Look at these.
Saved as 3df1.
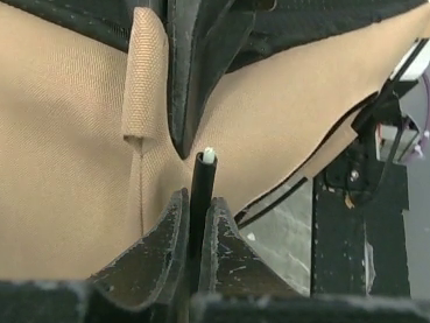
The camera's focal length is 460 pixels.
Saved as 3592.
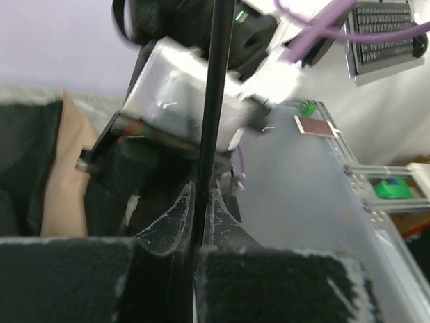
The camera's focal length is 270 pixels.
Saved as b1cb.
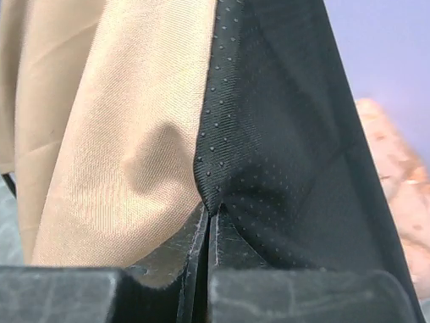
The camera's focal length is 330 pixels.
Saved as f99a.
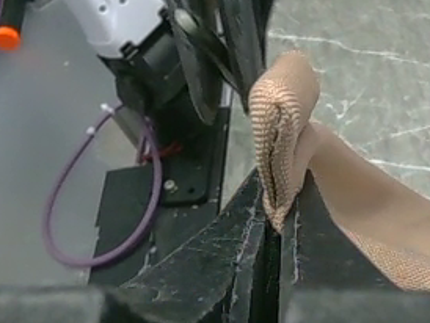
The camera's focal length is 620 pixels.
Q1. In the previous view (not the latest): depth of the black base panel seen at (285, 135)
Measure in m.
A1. 0.155 meters

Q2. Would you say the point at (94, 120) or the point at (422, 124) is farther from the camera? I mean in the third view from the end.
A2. The point at (422, 124)

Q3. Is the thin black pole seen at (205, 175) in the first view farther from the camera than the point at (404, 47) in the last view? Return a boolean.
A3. False

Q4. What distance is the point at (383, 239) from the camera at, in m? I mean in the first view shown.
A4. 0.557 meters

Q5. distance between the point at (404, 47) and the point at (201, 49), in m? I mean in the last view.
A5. 0.537 meters

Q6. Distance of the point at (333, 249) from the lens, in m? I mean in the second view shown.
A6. 0.629 meters

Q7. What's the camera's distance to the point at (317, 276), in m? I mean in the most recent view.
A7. 0.082 meters

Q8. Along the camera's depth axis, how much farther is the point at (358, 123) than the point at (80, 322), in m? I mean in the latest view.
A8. 0.570 meters

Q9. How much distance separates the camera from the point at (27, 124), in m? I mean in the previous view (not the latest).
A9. 0.225 meters

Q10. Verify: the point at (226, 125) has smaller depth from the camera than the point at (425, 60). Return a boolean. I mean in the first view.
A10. True

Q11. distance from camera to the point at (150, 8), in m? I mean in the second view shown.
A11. 0.164 meters

